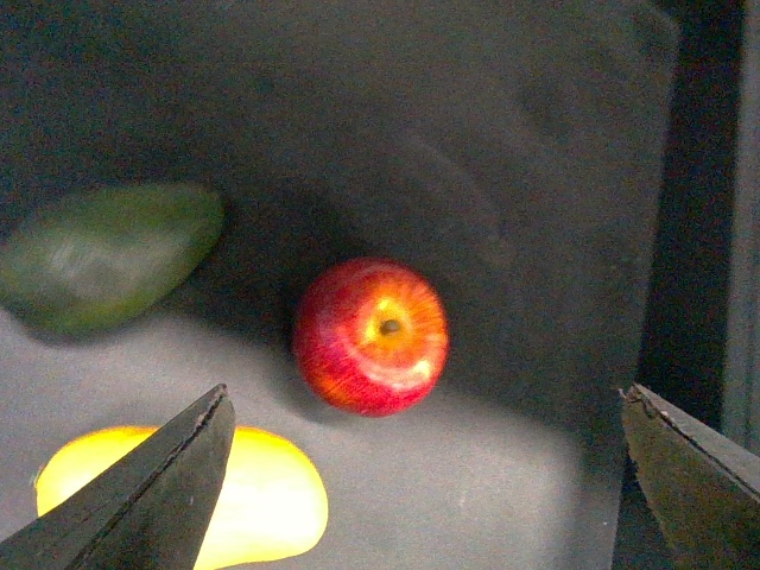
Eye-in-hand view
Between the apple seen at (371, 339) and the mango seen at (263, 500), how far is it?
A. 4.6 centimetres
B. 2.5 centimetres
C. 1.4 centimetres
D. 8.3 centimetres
D
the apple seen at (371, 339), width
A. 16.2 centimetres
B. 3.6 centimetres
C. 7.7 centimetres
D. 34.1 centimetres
C
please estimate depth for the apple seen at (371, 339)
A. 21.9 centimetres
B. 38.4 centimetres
A
